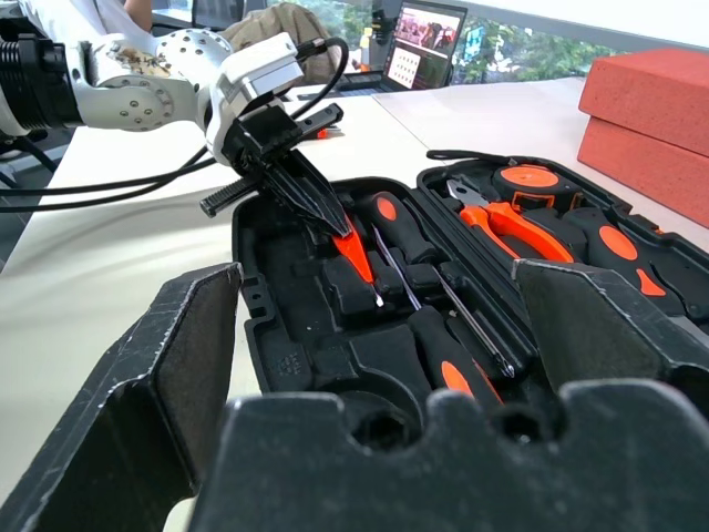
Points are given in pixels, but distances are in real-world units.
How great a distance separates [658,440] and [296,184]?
27.5cm

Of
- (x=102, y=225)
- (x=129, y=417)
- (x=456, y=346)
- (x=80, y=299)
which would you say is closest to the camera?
(x=129, y=417)

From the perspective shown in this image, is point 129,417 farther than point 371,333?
No

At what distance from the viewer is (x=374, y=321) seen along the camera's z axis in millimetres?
259

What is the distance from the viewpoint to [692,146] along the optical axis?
348mm

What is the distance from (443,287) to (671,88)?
0.274 meters

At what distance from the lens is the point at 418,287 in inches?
10.51

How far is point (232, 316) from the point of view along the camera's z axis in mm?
95

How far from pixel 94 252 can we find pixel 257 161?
0.155 m

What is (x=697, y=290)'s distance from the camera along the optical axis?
26.9 cm

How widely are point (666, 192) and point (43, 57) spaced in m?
0.490

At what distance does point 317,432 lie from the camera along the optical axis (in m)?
0.045

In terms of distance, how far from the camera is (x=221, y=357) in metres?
0.084

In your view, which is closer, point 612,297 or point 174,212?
point 612,297

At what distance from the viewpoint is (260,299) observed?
246 mm

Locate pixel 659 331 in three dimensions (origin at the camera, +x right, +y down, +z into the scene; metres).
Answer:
(0.044, 0.010, 0.061)

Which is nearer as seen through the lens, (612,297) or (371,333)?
(612,297)

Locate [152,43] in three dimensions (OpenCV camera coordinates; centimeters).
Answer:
(-14.5, -16.1, 31.4)

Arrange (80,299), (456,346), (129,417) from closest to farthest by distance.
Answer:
(129,417), (456,346), (80,299)

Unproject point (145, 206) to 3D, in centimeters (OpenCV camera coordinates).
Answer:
(-18.3, -5.1, 38.5)

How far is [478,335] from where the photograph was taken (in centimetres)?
24.4

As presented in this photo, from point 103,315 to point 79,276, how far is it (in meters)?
0.052

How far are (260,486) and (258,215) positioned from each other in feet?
0.977
